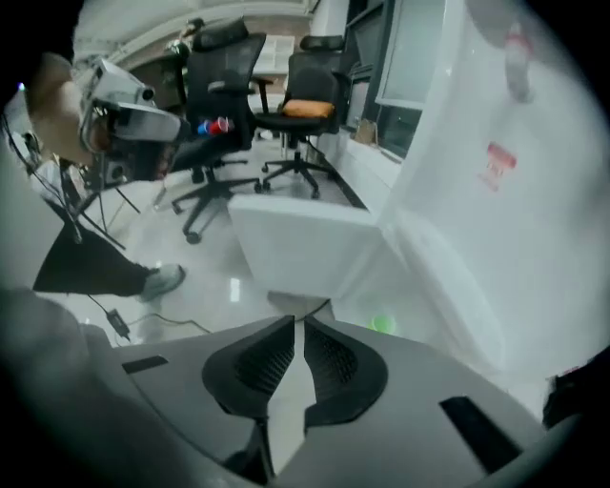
is the camera less than 600 millimetres away from the spot at pixel (255, 232)
Reply YES or NO. Answer: YES
What's the 3D distance the spot at pixel (354, 270) to the spot at pixel (233, 236)? Answer: about 594 millimetres
The spot at pixel (329, 281) or the spot at pixel (179, 287): which one is nearer the camera? Answer: the spot at pixel (329, 281)
